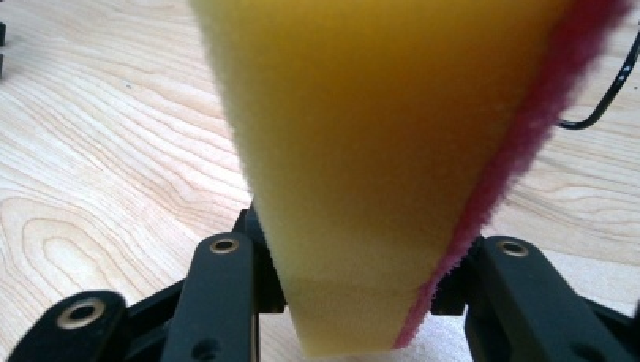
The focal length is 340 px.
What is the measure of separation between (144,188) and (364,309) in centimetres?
16.0

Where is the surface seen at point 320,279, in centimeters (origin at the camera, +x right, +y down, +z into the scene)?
(0.0, 1.8, 6.3)

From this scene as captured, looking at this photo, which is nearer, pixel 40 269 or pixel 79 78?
pixel 40 269

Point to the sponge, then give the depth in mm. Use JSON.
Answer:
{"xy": [365, 149], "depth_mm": 40}

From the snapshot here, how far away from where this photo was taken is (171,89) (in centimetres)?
25.2

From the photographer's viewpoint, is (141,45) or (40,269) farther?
(141,45)

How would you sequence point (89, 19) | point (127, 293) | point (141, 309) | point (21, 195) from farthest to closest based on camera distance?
1. point (89, 19)
2. point (21, 195)
3. point (127, 293)
4. point (141, 309)

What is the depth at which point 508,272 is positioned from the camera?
0.216ft

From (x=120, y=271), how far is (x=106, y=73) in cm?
19.8

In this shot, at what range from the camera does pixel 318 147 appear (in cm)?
4.1

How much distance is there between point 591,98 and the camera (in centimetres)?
19.6

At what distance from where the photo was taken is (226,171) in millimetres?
190

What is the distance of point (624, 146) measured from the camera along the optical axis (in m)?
0.171

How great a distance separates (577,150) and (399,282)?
0.163 meters

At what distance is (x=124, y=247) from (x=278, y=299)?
0.121 meters

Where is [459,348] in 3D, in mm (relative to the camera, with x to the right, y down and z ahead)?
(49, 59, 120)

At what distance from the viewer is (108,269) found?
15.7 cm

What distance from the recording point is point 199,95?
242mm
